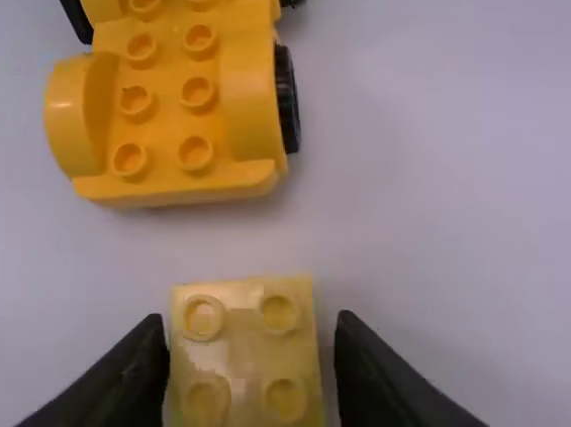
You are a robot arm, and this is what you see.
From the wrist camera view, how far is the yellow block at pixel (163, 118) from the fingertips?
roughly 5.8 centimeters
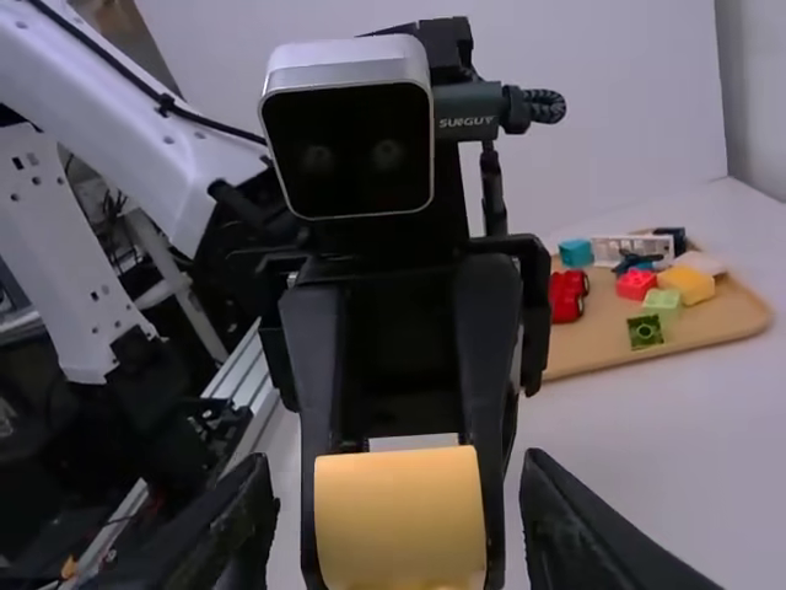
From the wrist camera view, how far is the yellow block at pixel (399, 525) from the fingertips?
roughly 1.0 centimeters
